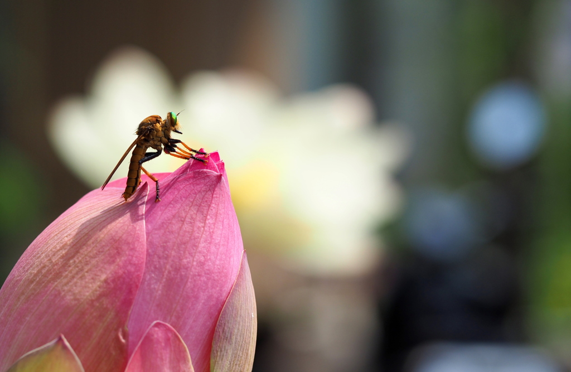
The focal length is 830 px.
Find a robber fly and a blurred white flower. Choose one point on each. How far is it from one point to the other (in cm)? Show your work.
Robber fly: at (153, 140), depth ≈ 18.0 cm
Blurred white flower: at (263, 151), depth ≈ 41.2 cm
Difference across the image ≈ 1.9 cm
Depth difference = 41.2 − 18.0 = 23.2 cm
Distance = √(difference across the image² + depth difference²) = √(1.9² + 23.2²) = 23.3 cm
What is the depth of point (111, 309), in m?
0.148
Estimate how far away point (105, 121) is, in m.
0.404
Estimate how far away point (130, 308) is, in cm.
14.8
